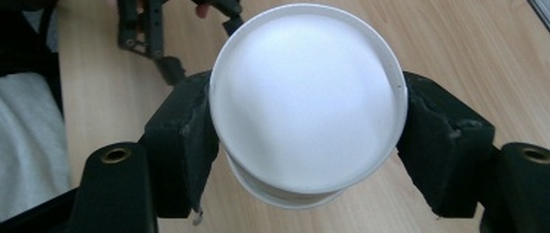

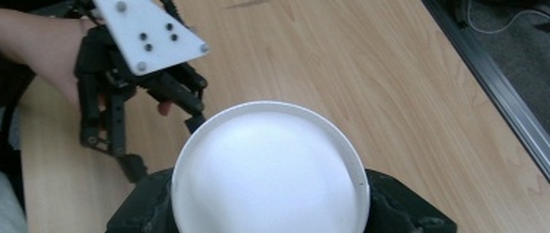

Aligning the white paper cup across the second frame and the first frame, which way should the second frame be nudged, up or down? up
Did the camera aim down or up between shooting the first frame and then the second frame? up
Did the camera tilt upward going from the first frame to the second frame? yes
